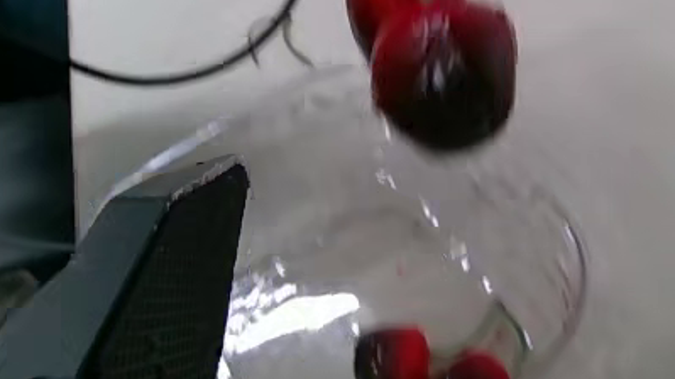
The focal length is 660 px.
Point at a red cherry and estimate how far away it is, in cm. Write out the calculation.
Pixel: (391, 359)
Edges: (354, 360), (428, 360)
Size in pixels = 428 − 354 = 74 px
True size ≈ 2.9 cm
Depth = focal length × true size ÷ size in pixels = 660 × 2.9 ÷ 74 = 25.9 cm
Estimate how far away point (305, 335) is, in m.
0.281
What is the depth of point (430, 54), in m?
0.112
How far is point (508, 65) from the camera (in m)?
0.116
